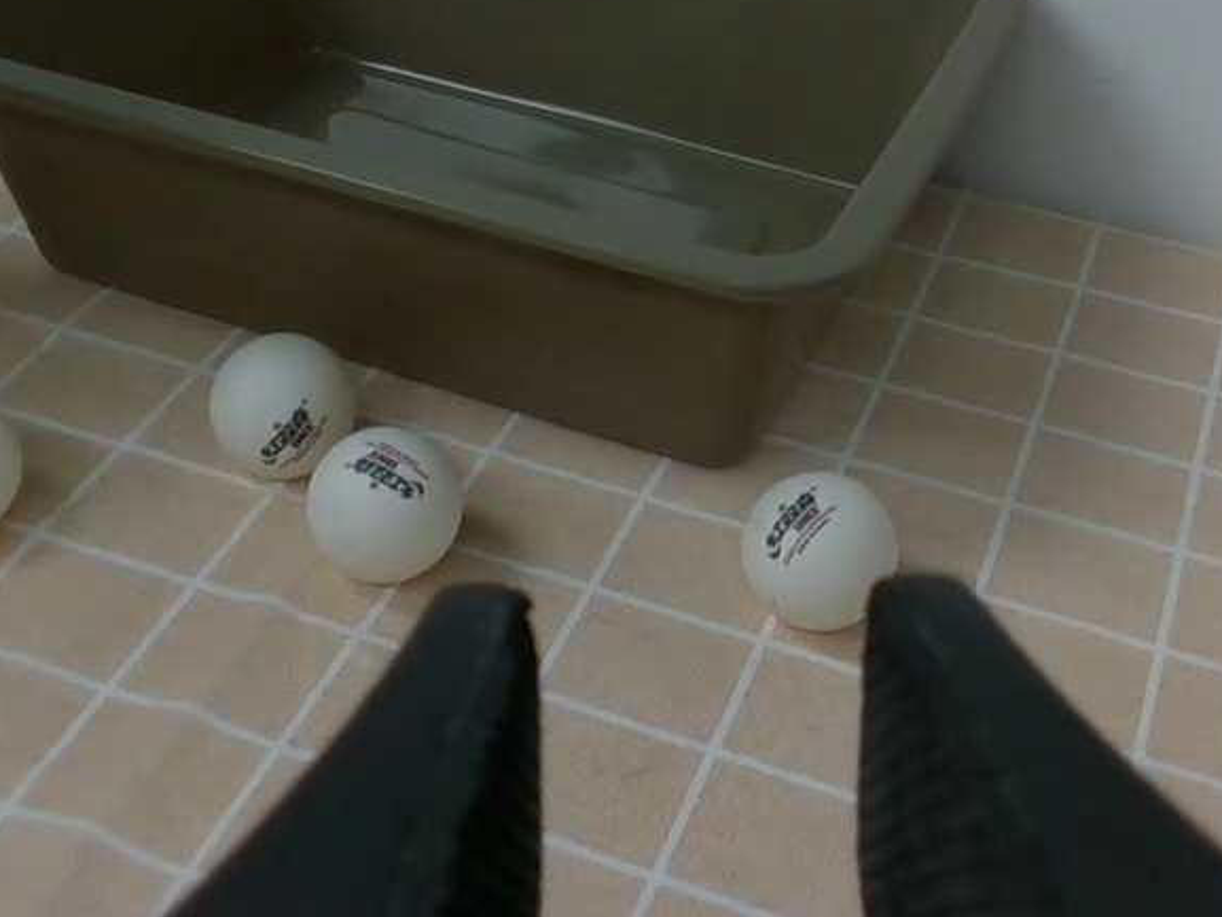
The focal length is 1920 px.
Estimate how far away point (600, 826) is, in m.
0.444
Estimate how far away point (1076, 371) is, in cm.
60.2
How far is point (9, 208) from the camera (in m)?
0.648
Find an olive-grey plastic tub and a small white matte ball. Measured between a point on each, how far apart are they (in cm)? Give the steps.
Olive-grey plastic tub: pixel (477, 106), depth ≈ 72.1 cm
Small white matte ball: pixel (816, 524), depth ≈ 48.0 cm
Difference across the image ≈ 15.9 cm
Depth difference = 72.1 − 48.0 = 24.1 cm
Total distance = √(difference across the image² + depth difference²) = √(15.9² + 24.1²) = 28.9 cm
